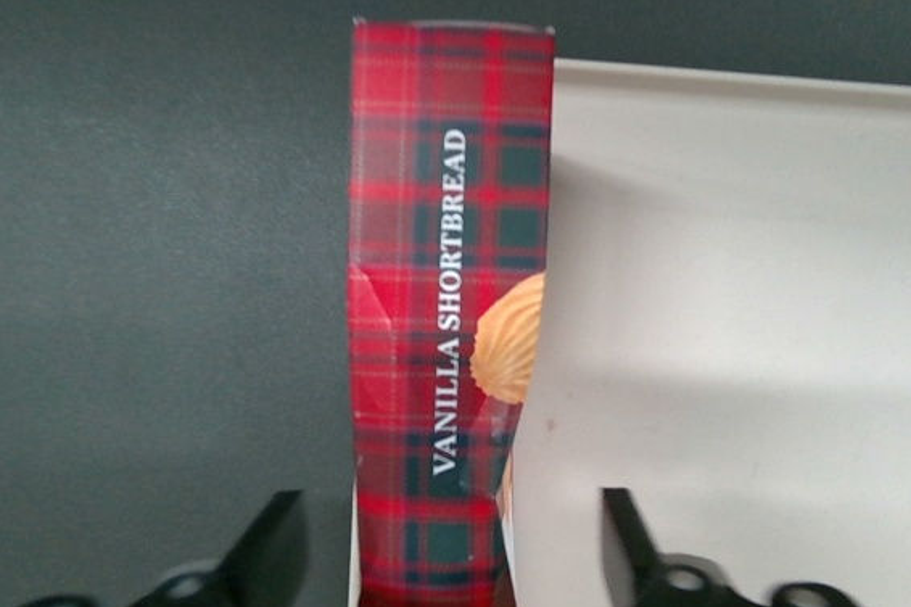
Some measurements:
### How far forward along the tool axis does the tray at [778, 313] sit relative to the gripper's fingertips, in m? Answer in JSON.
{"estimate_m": 0.074}

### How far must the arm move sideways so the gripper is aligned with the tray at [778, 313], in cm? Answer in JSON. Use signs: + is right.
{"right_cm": 11.8}

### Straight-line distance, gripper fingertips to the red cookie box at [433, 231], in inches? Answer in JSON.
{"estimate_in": 3.0}

